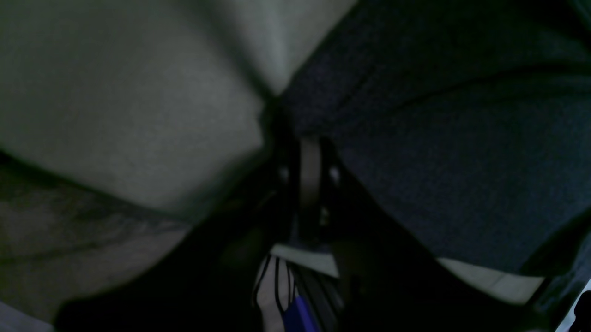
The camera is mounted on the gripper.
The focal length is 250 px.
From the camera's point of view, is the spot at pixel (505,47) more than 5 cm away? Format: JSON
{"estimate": true}
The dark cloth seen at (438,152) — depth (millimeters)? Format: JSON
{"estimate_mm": 124}
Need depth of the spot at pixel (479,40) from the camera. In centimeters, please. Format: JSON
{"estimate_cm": 10.8}
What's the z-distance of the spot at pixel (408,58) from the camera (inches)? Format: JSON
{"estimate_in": 3.9}
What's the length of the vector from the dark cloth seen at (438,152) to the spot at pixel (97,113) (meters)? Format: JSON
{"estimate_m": 0.139}
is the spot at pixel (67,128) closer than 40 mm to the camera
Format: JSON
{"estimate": false}
